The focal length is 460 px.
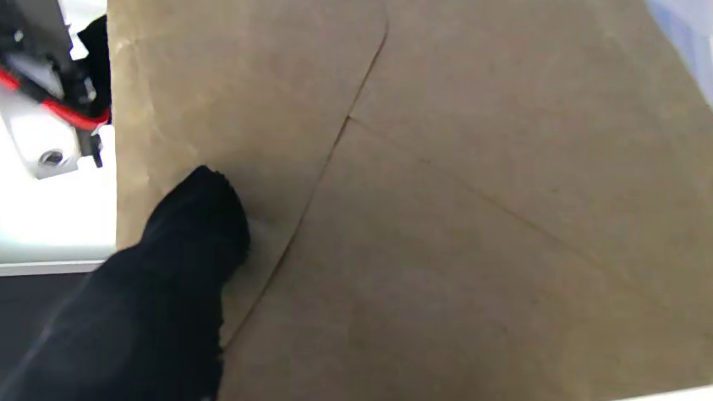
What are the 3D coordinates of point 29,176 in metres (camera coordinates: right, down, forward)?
(-0.147, -0.012, 0.187)

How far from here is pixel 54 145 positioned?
18.6 centimetres

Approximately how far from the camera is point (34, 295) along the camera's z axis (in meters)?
2.924

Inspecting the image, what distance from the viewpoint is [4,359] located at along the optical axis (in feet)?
8.317

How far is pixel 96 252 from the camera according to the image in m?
3.289

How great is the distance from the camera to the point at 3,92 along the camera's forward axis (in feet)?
0.545

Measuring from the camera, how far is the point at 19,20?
0.508 feet

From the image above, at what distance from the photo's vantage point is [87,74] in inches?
7.60

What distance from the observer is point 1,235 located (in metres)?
2.772

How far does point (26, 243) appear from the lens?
2903 mm
